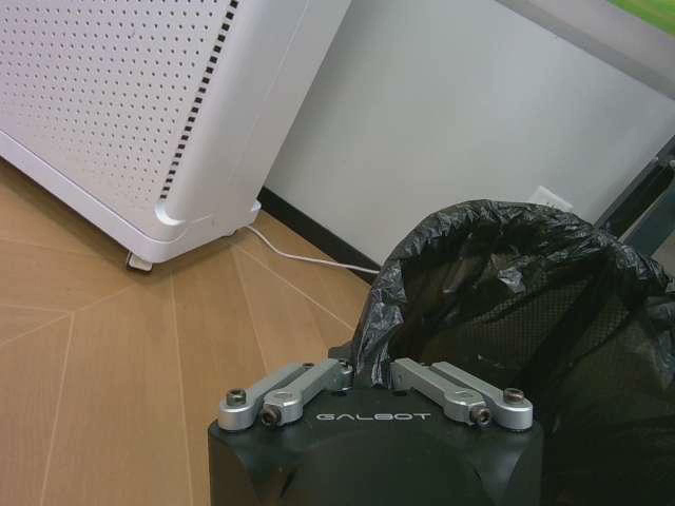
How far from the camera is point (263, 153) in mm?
761

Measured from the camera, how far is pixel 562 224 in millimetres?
245

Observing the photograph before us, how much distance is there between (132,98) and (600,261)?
1.940 ft

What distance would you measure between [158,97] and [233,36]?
0.441ft

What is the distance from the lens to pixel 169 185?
1.979 ft

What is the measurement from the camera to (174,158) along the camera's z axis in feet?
1.908

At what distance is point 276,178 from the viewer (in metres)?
1.114

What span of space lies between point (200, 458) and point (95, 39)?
56.9 cm

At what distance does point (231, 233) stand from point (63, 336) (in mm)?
391

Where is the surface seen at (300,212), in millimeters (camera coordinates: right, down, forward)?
(-105, -126, 1109)

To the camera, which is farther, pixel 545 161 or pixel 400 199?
pixel 400 199

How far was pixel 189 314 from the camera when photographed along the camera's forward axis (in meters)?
0.691

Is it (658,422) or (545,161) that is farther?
(545,161)

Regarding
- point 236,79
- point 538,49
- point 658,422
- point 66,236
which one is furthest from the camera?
point 538,49

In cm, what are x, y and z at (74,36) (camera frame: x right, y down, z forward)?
(-36.7, -31.0, 57.0)

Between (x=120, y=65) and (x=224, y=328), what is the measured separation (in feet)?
1.382

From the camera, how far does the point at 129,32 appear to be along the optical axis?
1.773 ft

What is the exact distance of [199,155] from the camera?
1.925ft

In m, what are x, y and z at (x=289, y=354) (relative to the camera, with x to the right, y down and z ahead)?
(-0.089, 0.169, 0.739)

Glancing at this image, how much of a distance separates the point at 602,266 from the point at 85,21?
2.206ft

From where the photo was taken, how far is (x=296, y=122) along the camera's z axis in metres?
1.052

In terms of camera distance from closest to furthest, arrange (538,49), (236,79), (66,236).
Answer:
(236,79), (66,236), (538,49)

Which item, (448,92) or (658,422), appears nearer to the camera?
(658,422)
